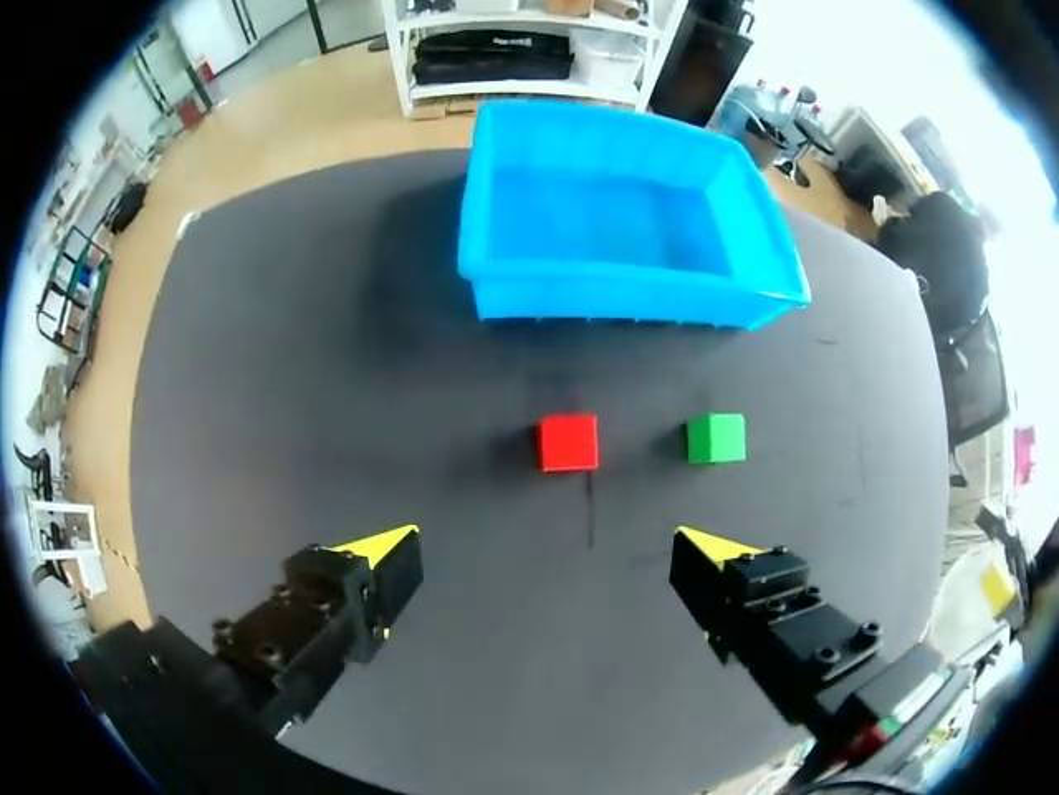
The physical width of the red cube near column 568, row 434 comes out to thirty-one millimetres.
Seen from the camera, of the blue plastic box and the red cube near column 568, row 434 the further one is the blue plastic box.
